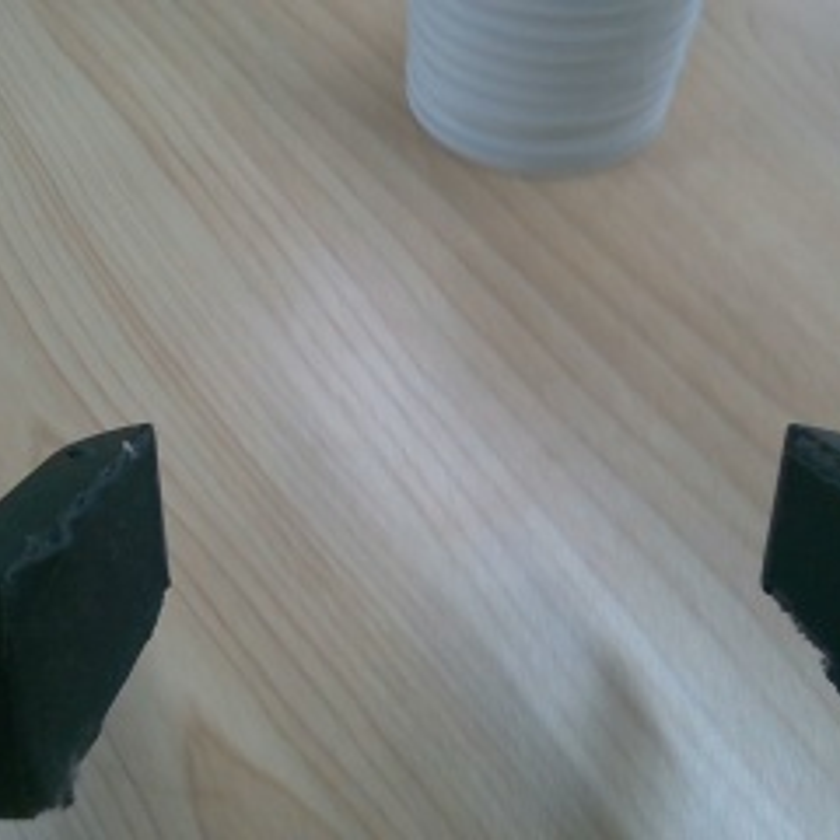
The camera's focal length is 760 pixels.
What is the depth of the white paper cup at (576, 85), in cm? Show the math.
Real size ≈ 6.7 cm
Opposite edges: (407, 85), (673, 85)
Size in the image = 673 - 407 = 266 px
Distance = focal length * real size / size in the image = 760 * 6.7 / 266 = 19.1 cm
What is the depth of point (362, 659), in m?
0.136
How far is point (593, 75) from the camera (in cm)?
17.5
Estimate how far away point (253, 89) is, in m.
0.218
